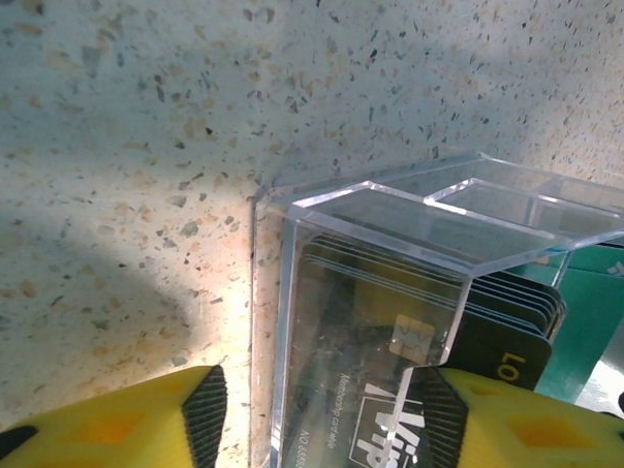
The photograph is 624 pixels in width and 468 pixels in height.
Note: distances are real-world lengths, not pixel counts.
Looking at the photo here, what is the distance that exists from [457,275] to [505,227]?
0.026m

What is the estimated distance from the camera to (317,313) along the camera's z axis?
0.098 m

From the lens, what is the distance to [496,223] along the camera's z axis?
0.094 metres

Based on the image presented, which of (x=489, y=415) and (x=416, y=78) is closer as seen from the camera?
(x=489, y=415)

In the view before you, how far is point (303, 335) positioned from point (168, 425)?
4.5 cm

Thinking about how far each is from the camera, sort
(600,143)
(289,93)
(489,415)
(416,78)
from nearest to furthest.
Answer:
(489,415), (289,93), (416,78), (600,143)

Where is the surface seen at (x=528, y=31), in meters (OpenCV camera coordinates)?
(0.074, -0.070, 0.136)

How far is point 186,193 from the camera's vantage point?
8.2cm

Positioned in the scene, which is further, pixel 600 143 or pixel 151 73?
pixel 600 143

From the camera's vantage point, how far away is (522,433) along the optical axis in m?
0.065

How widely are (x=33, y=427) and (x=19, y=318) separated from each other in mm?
19

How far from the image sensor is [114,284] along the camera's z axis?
0.262 feet

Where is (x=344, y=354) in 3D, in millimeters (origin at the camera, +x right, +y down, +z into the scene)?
(8, 30, 98)

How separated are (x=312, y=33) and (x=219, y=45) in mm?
22

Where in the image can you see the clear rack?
[402,205]

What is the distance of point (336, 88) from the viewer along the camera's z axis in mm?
95

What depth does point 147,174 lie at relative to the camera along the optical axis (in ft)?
0.247

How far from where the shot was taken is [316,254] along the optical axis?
0.092 meters
